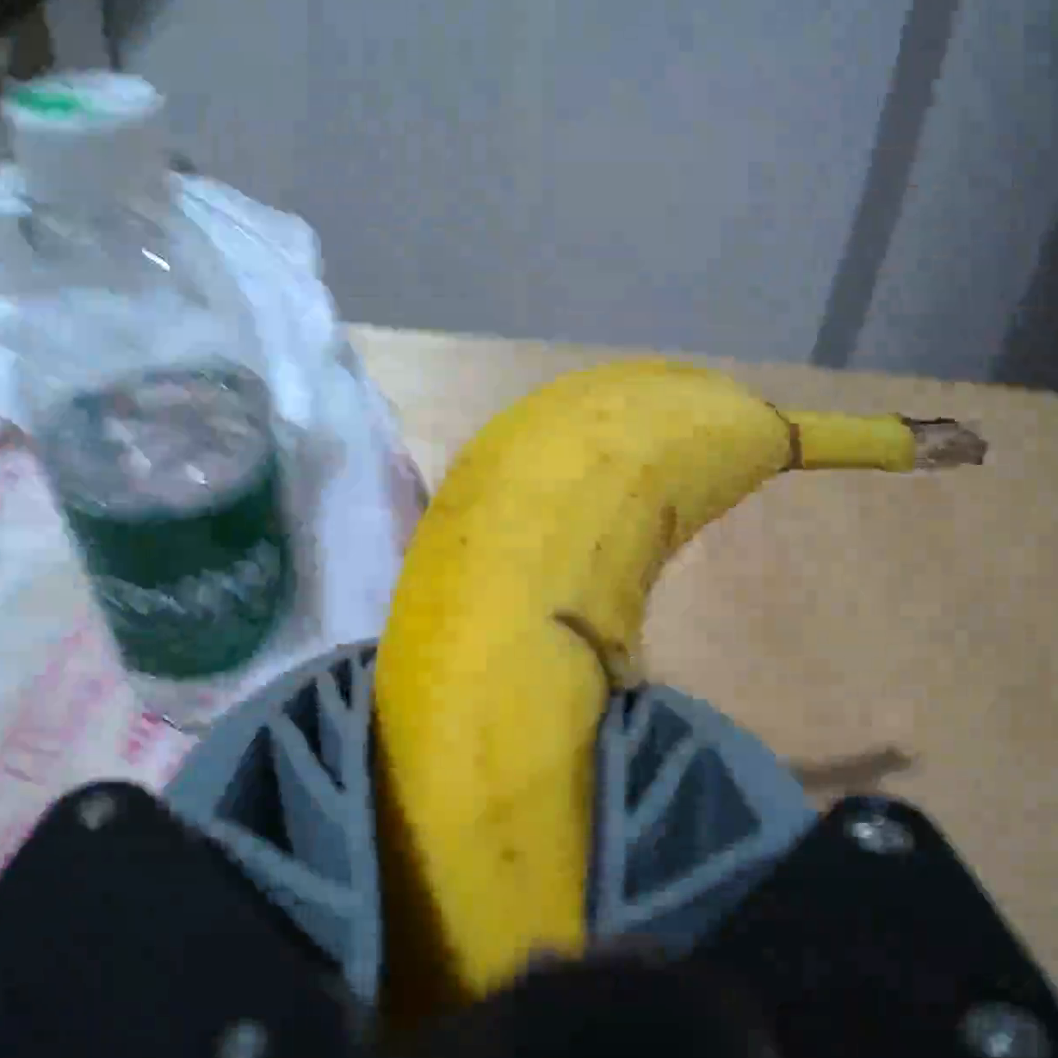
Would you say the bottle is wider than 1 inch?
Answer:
Yes
